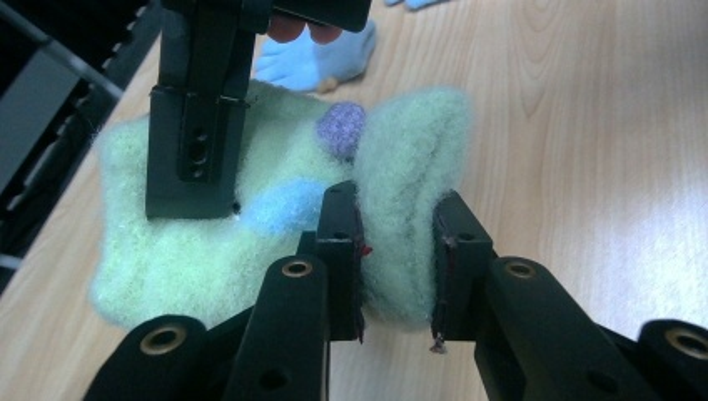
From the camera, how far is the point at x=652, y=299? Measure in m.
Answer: 0.173 m
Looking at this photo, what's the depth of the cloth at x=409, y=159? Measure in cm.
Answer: 8.6 cm
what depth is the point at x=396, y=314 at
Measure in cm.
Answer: 8.7 cm
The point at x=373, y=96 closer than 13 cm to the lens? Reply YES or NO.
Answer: NO
